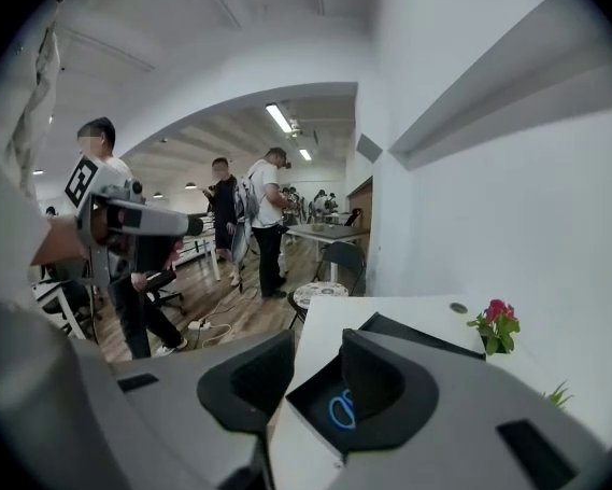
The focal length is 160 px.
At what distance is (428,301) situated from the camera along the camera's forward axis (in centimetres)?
46.2

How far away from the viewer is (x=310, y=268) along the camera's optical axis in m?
2.86

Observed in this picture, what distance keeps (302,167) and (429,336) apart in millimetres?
5173

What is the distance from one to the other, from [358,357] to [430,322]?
0.46 metres

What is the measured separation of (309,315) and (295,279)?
2035mm

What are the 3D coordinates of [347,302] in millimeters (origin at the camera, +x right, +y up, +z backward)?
(140, -193, -517)

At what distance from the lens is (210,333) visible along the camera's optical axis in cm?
129.3

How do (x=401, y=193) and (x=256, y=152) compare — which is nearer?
(x=401, y=193)

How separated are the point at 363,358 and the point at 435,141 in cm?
102.1

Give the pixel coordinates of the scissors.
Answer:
(341, 410)

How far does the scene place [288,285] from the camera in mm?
2267

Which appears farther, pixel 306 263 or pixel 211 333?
pixel 306 263

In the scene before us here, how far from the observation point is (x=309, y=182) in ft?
15.73

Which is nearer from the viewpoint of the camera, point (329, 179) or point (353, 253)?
point (353, 253)

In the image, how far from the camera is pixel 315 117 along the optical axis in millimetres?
2750

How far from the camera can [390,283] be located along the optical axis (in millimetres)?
1202

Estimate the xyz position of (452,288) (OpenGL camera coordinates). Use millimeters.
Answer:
(631, -183, -535)

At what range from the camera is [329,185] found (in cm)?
470.5
